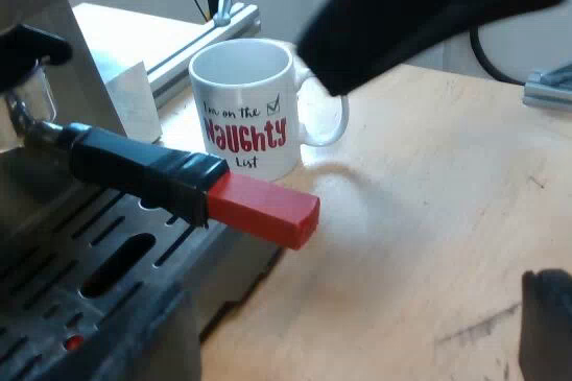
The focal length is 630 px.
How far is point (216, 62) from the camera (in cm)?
52.3
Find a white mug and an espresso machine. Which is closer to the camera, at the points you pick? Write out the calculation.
White mug: pixel (244, 121), depth ≈ 48.3 cm
Espresso machine: pixel (115, 285), depth ≈ 36.2 cm
Comparison: 36.2 < 48.3
Answer: espresso machine
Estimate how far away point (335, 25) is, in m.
0.19
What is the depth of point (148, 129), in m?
0.56
